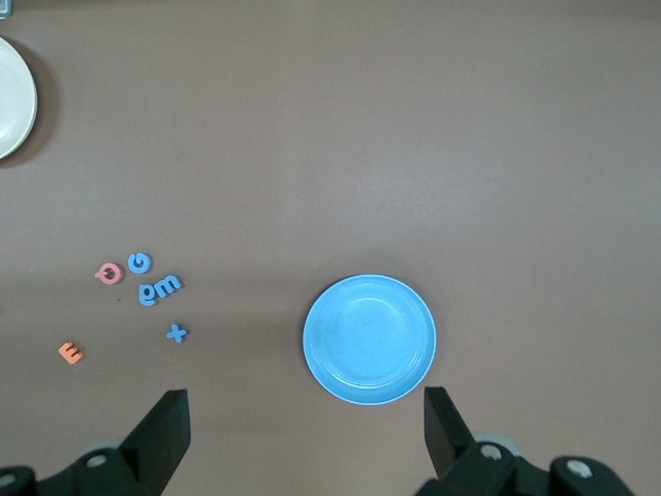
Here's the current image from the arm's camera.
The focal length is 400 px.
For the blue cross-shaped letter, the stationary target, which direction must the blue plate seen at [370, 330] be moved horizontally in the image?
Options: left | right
left
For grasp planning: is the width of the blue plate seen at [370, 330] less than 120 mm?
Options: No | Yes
No
